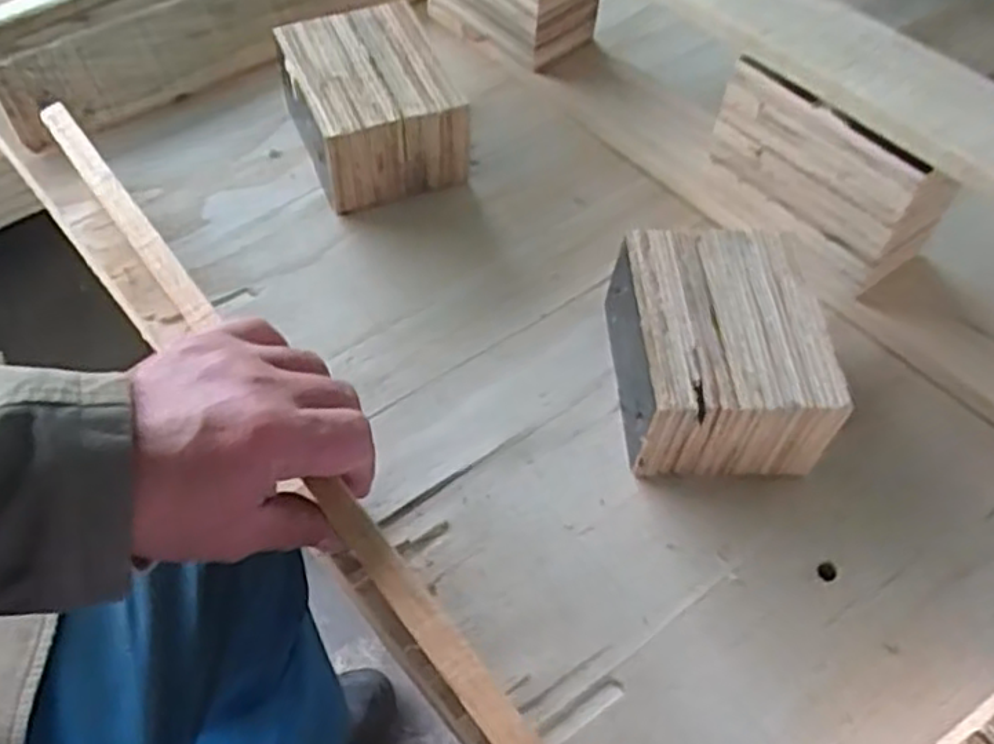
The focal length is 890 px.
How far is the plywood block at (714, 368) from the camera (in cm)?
47.4
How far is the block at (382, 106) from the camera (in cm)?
60.0
